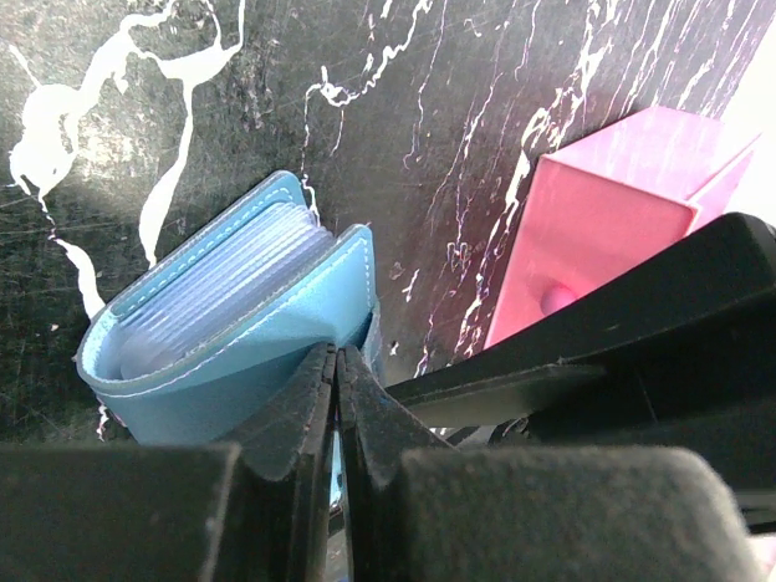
* **the wallet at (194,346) side relative to gripper (left/right):** left
